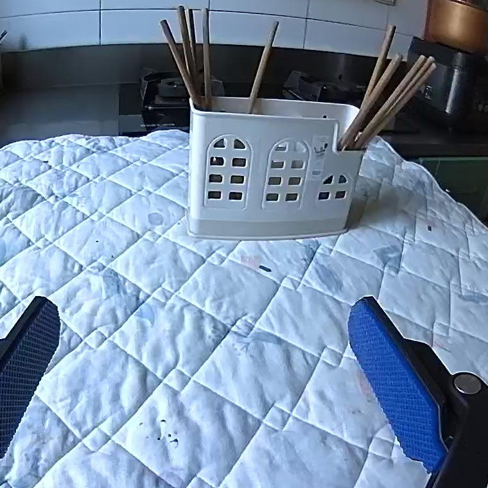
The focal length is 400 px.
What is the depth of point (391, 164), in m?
0.652
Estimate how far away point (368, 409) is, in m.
0.246
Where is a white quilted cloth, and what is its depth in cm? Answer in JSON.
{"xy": [205, 451], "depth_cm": 21.9}
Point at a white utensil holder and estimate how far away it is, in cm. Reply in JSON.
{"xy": [269, 173], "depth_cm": 40.6}
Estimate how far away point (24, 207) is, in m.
0.473
